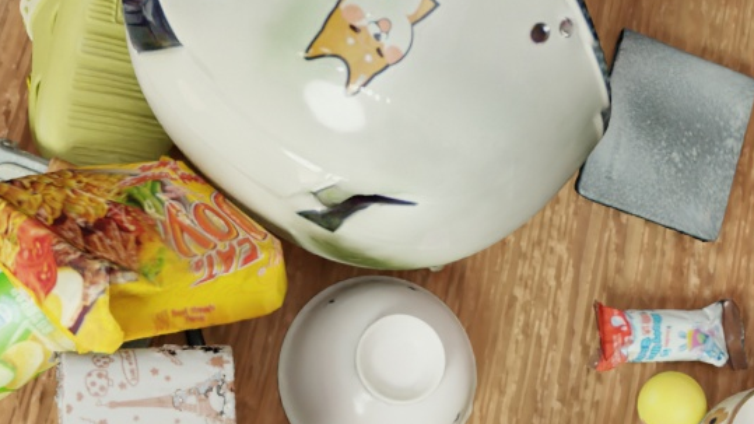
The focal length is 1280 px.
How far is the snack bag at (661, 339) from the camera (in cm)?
78.1
